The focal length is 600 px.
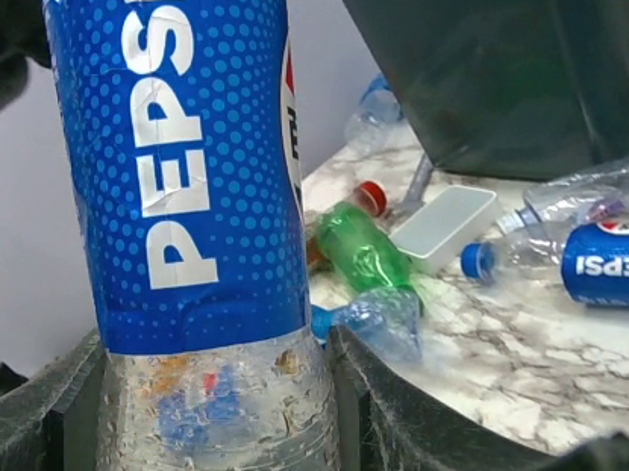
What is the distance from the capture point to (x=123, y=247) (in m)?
0.101

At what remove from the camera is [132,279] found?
0.101 metres

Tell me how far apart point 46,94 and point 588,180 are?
63.1cm

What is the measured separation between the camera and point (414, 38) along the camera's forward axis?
58.0 cm

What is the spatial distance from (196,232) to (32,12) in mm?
242

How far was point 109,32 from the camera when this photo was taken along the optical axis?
0.098 metres

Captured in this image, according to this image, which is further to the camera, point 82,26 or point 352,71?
point 352,71

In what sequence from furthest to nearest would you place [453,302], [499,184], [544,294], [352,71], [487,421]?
[352,71], [499,184], [453,302], [544,294], [487,421]

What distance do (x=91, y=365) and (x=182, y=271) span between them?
0.025 metres

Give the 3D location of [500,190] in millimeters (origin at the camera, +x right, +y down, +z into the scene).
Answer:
(189, -46, 630)

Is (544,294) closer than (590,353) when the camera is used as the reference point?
No

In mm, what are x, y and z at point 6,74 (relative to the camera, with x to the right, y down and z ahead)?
(-173, -90, 320)

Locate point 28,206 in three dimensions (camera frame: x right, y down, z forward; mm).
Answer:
(-380, -39, 755)

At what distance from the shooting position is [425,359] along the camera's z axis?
1.581ft

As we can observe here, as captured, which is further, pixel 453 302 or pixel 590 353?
pixel 453 302

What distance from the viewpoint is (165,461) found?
10.0 centimetres

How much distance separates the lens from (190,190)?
0.100 meters

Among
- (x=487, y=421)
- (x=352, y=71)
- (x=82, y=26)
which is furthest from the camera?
(x=352, y=71)

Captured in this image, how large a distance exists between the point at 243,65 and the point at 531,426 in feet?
1.169

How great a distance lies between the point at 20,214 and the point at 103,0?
0.744 metres

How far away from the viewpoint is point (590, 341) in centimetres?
42.4

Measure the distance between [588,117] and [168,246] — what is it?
0.479 metres

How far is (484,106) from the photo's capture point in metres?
0.578
